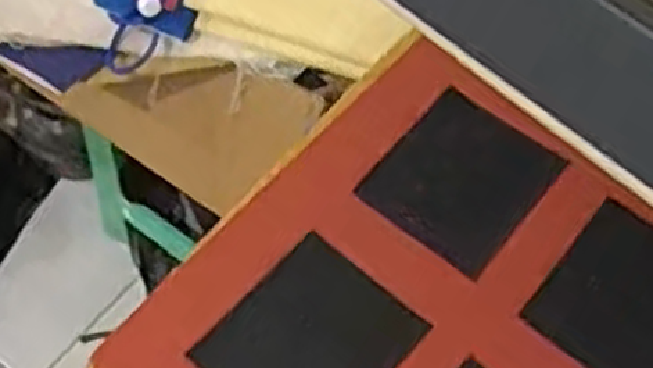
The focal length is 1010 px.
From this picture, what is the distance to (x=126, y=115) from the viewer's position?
0.826m

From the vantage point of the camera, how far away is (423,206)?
588mm

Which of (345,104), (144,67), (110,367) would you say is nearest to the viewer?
(110,367)

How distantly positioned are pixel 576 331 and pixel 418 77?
18.2 centimetres

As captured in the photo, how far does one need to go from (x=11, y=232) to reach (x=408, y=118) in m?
0.954

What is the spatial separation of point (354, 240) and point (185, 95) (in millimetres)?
291

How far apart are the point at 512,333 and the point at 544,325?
0.019 metres

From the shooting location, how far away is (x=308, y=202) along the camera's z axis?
23.12 inches

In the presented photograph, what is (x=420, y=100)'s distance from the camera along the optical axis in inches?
24.27

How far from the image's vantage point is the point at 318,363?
54.5 cm

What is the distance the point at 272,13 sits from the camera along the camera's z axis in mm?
778

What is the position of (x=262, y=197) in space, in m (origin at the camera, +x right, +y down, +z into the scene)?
(-0.036, 0.008, 0.591)

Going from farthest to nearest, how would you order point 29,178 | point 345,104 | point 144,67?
1. point 29,178
2. point 144,67
3. point 345,104

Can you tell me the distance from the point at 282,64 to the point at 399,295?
11.36 inches

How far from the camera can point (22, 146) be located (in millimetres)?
1429

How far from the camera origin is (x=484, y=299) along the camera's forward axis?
1.840ft

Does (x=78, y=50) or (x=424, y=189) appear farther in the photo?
(x=78, y=50)

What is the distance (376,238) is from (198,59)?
280mm

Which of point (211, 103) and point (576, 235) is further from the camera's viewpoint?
point (211, 103)

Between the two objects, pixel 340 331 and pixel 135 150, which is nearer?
pixel 340 331

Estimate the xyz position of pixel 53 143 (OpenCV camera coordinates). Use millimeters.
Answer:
(-375, -57, 1441)

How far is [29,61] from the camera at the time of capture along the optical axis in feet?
2.674

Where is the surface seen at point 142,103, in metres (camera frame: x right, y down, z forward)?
(-0.146, -0.064, 0.821)
